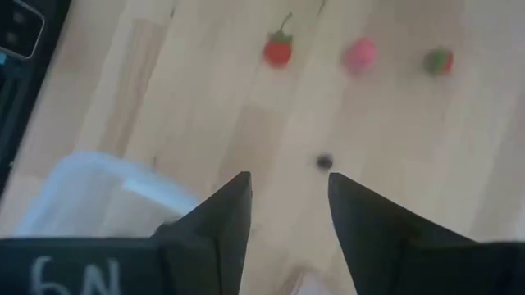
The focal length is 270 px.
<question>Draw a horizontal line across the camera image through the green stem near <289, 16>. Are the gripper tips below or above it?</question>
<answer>Below</answer>
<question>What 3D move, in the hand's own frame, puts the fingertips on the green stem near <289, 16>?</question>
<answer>1.6 centimeters right; 8.6 centimeters up; 20.2 centimeters forward</answer>
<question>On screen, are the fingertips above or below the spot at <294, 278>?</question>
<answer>Above</answer>
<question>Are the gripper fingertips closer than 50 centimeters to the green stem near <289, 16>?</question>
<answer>Yes</answer>
